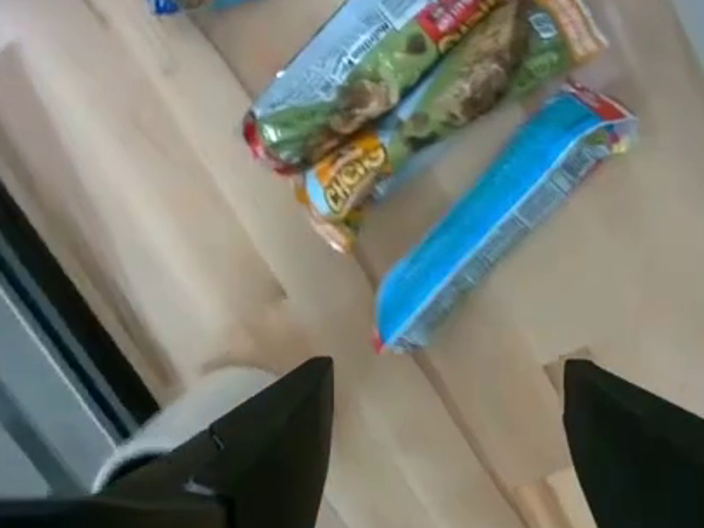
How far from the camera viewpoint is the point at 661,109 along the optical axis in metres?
0.210

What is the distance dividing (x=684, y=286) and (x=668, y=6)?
0.360 feet

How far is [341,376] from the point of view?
0.888ft

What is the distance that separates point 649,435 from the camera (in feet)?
0.231

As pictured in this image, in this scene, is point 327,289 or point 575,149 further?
point 327,289

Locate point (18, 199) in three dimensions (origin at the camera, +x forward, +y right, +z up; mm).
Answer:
(287, -162, 31)

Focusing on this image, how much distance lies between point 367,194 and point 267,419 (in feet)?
0.498

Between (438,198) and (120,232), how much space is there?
15.4 centimetres

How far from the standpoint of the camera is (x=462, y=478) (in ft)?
0.883

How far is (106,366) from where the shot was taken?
288 millimetres

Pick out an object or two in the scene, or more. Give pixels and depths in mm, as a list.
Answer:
- green-wrapped bar [419, 66]: 208 mm

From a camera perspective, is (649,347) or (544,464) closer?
(649,347)

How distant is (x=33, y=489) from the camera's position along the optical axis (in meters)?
0.342

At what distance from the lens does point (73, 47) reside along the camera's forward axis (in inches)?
10.26

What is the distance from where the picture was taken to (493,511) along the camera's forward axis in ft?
0.885

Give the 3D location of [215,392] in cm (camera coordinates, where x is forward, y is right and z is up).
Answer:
(25.9, -6.2, -5.9)

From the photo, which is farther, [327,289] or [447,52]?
[327,289]

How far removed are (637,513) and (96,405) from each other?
0.275 meters
